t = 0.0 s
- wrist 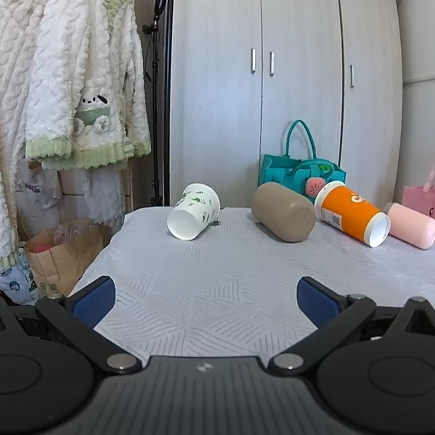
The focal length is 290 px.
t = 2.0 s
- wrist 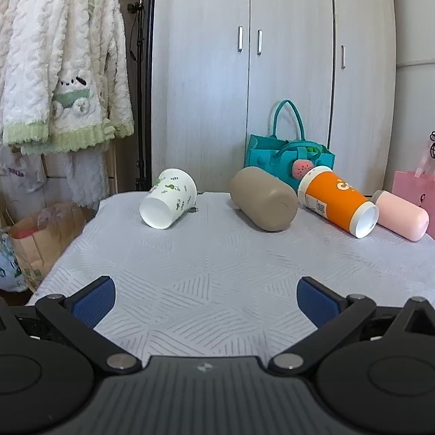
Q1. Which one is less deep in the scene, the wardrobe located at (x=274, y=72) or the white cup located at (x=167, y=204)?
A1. Between the wardrobe located at (x=274, y=72) and the white cup located at (x=167, y=204), the lens is nearest to the white cup.

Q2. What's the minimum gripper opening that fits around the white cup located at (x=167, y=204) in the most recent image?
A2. The white cup located at (x=167, y=204) in the most recent image is approximately 0.062 metres in width.

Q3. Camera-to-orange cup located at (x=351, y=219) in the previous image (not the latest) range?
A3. The orange cup located at (x=351, y=219) in the previous image (not the latest) sits 0.428 metres from the camera.

